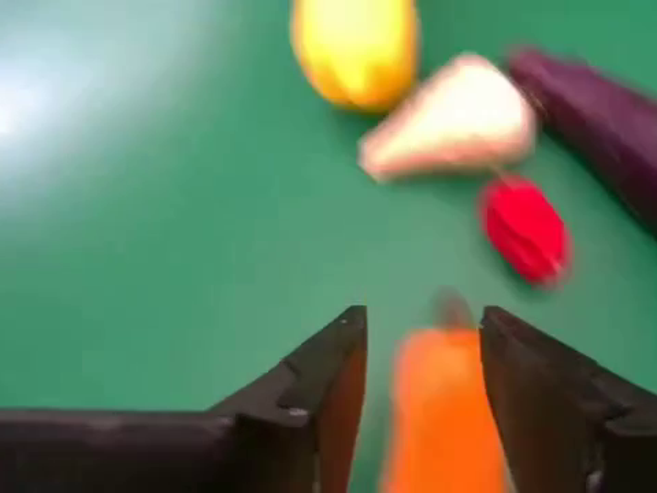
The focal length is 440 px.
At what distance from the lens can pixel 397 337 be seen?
15.7 cm

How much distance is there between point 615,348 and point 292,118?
0.167 meters

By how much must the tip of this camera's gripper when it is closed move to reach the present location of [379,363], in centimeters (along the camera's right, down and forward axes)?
(-0.3, 2.1, 4.5)

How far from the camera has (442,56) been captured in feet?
0.728

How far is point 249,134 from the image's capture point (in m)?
0.212

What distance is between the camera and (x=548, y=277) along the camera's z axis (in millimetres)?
147

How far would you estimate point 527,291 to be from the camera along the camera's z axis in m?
0.159

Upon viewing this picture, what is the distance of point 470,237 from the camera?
0.172m

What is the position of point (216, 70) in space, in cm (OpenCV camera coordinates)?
(-5.7, -9.1, 23.6)

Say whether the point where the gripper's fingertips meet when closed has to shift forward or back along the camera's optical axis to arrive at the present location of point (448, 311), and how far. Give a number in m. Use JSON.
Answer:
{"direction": "forward", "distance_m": 0.051}

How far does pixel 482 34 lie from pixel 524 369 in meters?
0.208

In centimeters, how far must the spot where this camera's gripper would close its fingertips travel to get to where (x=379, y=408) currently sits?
5.1

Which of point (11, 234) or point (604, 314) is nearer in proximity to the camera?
point (604, 314)

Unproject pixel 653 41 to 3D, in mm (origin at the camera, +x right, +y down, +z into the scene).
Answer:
(166, -105, 211)

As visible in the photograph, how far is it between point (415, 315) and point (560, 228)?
6.0cm

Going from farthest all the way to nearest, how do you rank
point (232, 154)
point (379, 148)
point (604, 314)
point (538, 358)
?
point (232, 154) > point (379, 148) > point (604, 314) > point (538, 358)

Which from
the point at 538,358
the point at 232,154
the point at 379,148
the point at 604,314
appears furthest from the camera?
the point at 232,154

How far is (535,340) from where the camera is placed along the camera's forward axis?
0.274 feet

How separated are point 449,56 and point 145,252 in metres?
0.171

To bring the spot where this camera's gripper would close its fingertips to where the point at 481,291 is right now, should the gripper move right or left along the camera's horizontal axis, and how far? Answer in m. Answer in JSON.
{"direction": "right", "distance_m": 0.036}

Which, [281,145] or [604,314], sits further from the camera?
[281,145]

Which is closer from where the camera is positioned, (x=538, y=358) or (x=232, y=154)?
(x=538, y=358)

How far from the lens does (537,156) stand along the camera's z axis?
186 millimetres

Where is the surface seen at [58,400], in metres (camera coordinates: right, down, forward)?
(-0.093, 0.054, 0.162)

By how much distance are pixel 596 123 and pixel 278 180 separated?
131 millimetres

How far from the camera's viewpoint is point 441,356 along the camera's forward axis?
0.125 meters

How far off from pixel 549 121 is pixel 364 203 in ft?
0.289
